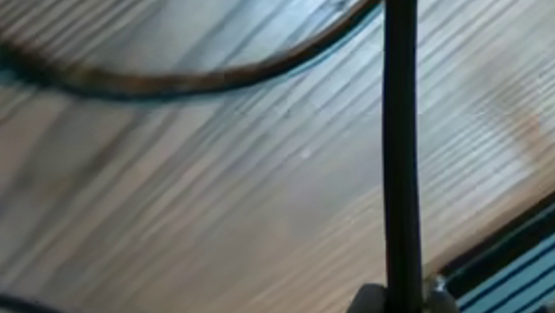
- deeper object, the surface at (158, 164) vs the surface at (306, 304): the surface at (306, 304)
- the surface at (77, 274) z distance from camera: 25.7 centimetres
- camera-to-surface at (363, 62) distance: 21.7 centimetres
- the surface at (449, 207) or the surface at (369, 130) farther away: the surface at (449, 207)
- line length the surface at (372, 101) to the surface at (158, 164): 7.6 centimetres
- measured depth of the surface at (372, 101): 23.0 centimetres
